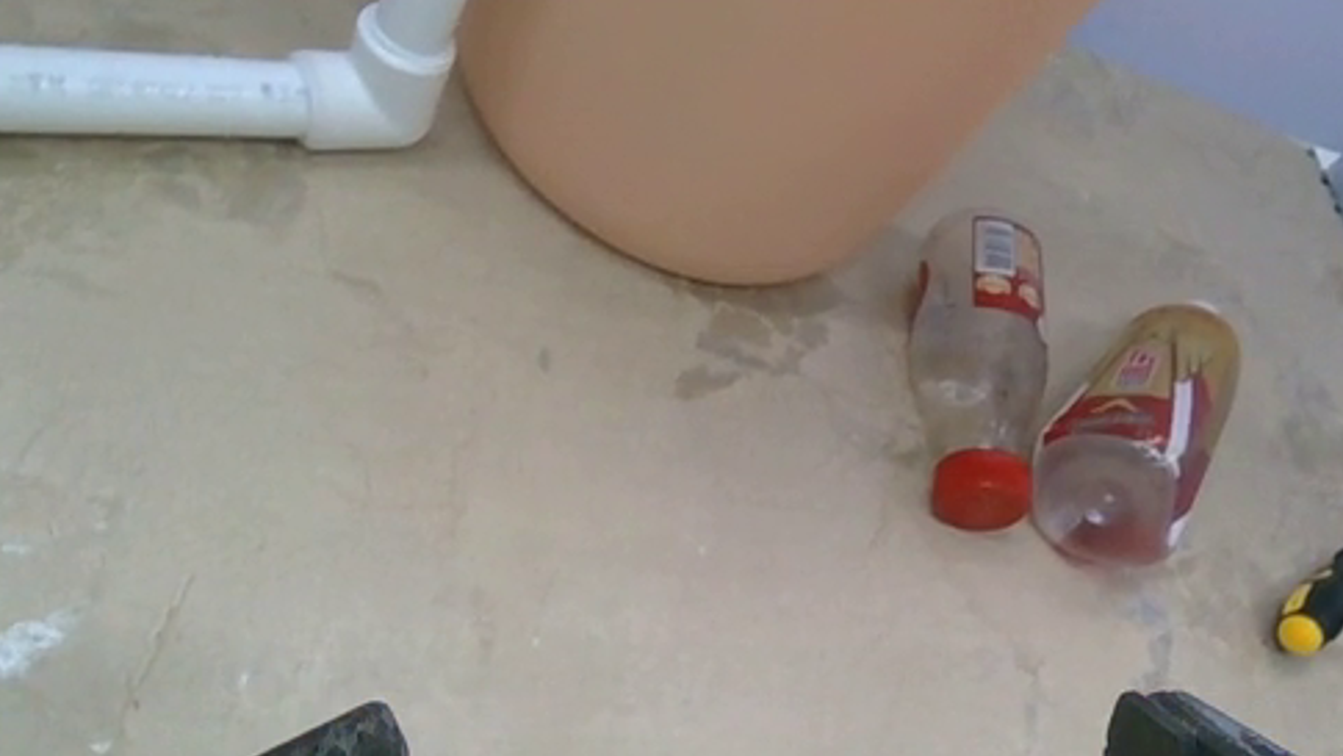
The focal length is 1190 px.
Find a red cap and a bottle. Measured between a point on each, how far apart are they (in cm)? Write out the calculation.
Red cap: pixel (981, 491), depth ≈ 48.9 cm
Bottle: pixel (981, 361), depth ≈ 51.0 cm
Offset in the image plane ≈ 5.6 cm
Depth offset = 51.0 - 48.9 = 2.1 cm
Total distance = √(offset in the image plane² + depth offset²) = √(5.6² + 2.1²) = 6.0 cm
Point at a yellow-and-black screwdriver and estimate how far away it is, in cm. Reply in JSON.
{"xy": [1316, 610], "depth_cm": 58.0}
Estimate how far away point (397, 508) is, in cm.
38.1
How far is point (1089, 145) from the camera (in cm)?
73.5
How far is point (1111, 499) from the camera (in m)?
0.51
